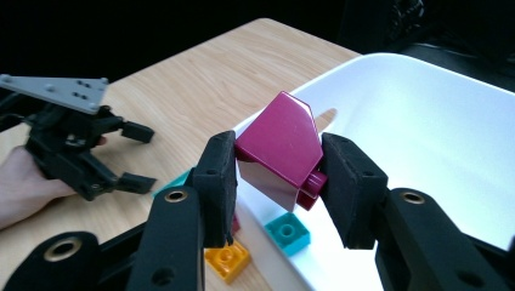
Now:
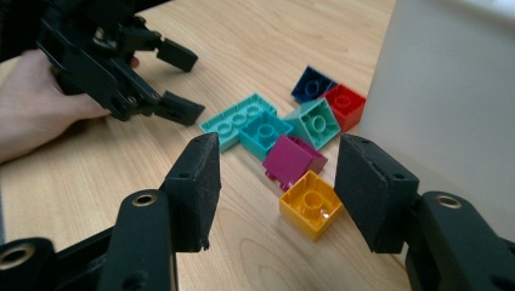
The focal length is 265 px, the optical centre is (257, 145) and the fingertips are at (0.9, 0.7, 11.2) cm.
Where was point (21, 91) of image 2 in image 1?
[10, 180]
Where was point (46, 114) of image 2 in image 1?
[30, 196]
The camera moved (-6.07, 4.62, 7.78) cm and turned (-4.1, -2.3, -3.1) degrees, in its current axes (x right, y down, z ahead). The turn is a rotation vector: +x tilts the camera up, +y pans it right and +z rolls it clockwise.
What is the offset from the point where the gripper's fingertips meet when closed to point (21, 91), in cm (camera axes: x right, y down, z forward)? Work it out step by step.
Match in image 1: (10, 180)
Lens distortion: small
Corrected for the turn = (10, 180) rotated by (4.1, 2.3, 3.1) degrees = (29, 147)
Parallax in y = 147 - 91 = 56 px
Pixels from centre = 147 - 145 = 2 px
Depth = (focal length · move down - pixels from centre · move ahead) / parallax = (265 · 4.62 - 2 · 7.78) / 56 = (1224.3 - 15.56) / 56 = 1208.74 / 56 = 21.6 cm
Right of the camera = (x - centre x) · depth / focal length = (21 - 257) · 21.6 / 265 = -19.2 cm
Down from the camera = (y - centre y) · depth / focal length = (91 - 145) · 21.6 / 265 = -4.4 cm
From the fingertips = (right, down, depth) - fingertips = (-19.2, -4.4, 21.6) - (0.9, 0.7, 11.2) = (-20.1, -5.1, 10.4) cm
Between the fingers? no
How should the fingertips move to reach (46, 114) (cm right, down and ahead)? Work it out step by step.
Match in image 1: (30, 196)
Lens distortion: small
Corrected for the turn = (30, 196) rotated by (4.1, 2.3, 3.1) degrees = (48, 164)
Parallax in y = 164 - 114 = 50 px
Pixels from centre = 164 - 145 = 19 px
Depth = (focal length · move down - pixels from centre · move ahead) / parallax = (265 · 4.62 - 19 · 7.78) / 50 = (1224.3 - 147.82) / 50 = 1076.48 / 50 = 21.5 cm
Right of the camera ≈ -17.3 cm
Down from the camera ≈ -2.5 cm
From the fingertips = (right, down, depth) - fingertips = (-17.3, -2.5, 21.5) - (0.9, 0.7, 11.2) = (-18.2, -3.2, 10.3) cm
Between the fingers? no
